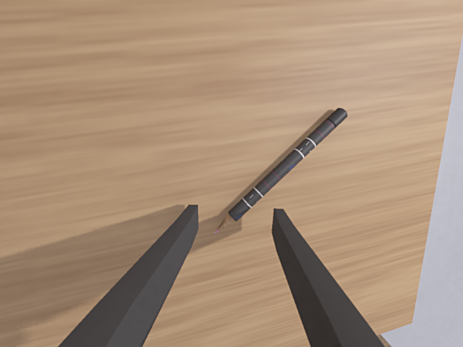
What is the two-direction offset between the gripper axis and the point at column 396, row 167 (metres)?
=> right by 0.143 m; up by 0.026 m
So how far away from us is the pen near column 283, row 168 in this picture (metres)?
=> about 0.150 m
Please give the horizontal and the vertical move that line up the jaws with the pen near column 283, row 168. (Unit: metres)
=> right by 0.035 m; up by 0.034 m
